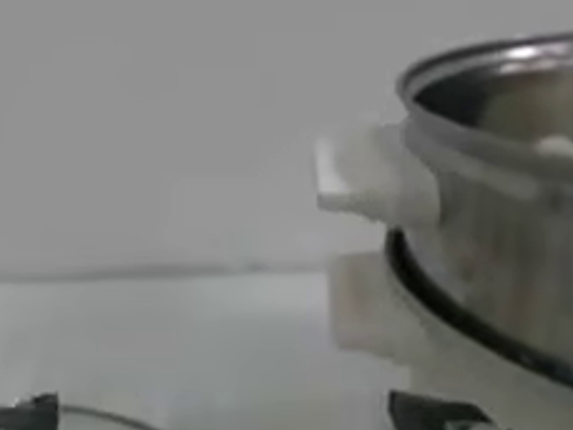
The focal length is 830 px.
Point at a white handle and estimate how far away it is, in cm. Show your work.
Pixel: (373, 179)
Opposite edges: (317, 174), (431, 174)
Size in pixels = 431 - 317 = 114 px
True size ≈ 4.4 cm
Depth = focal length * true size / size in pixels = 830 * 4.4 / 114 = 32.0 cm
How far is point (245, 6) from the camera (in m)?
0.641
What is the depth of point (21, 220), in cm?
71.0
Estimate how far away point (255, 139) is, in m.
0.676
